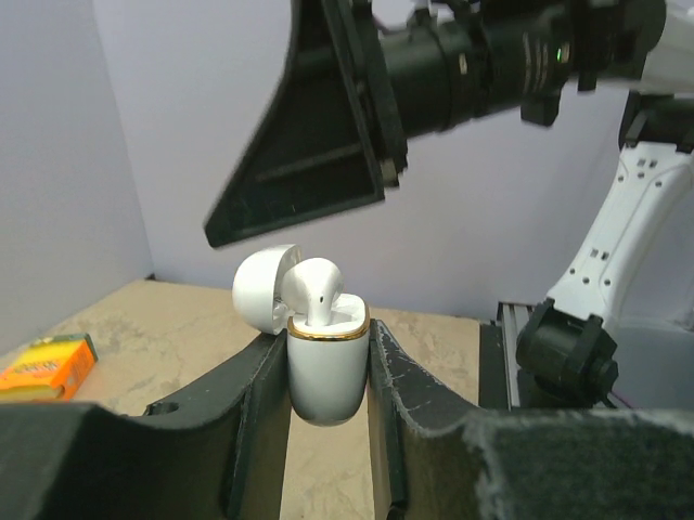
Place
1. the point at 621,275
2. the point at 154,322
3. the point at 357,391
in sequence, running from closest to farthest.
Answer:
1. the point at 357,391
2. the point at 621,275
3. the point at 154,322

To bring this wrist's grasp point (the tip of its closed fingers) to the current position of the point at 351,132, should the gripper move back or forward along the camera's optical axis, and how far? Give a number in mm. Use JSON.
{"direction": "forward", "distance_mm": 29}

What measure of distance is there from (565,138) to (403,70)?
51.0 cm

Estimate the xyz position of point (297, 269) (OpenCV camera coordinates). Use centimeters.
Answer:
(-1.6, 0.2, 11.8)

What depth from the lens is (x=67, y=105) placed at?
0.71m

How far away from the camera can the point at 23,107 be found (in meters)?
0.64

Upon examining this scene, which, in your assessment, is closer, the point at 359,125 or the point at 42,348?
the point at 359,125

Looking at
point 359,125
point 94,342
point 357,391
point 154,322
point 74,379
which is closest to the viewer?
point 357,391

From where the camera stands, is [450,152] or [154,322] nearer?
[450,152]

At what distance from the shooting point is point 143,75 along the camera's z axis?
76.3 cm

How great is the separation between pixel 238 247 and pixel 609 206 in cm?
65.5

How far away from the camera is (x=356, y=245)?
77.7cm

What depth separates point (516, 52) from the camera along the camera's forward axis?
0.21 m

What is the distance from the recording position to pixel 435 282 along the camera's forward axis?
0.76 metres

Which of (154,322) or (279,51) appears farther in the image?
(154,322)

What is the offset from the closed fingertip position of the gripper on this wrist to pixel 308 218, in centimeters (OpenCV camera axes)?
(-1.1, -4.4, 3.4)

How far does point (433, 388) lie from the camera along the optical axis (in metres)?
0.09

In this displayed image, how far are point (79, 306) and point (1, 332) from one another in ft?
0.44

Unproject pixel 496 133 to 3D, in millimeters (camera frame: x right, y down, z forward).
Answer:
(215, -196, 637)

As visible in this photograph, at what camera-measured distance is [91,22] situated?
73.4cm

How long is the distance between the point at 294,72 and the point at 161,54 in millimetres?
715

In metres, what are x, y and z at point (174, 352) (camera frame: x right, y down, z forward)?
(-0.273, 0.135, 0.637)

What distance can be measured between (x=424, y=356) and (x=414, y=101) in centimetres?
47.1

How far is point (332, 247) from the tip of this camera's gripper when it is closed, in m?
0.65

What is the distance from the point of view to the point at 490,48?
207mm

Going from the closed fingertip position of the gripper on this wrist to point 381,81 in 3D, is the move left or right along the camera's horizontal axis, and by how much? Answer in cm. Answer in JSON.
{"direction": "right", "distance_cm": 2.0}

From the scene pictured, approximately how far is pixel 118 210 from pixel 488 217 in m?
0.70
